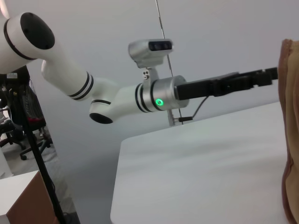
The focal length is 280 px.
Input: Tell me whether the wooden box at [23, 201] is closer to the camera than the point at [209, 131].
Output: no
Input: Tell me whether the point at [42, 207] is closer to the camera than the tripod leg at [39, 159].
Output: yes
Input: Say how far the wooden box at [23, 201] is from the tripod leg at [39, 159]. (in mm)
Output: 427
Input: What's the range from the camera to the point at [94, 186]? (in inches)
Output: 36.8
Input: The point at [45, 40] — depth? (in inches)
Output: 19.0
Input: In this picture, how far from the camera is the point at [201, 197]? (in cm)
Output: 50.4
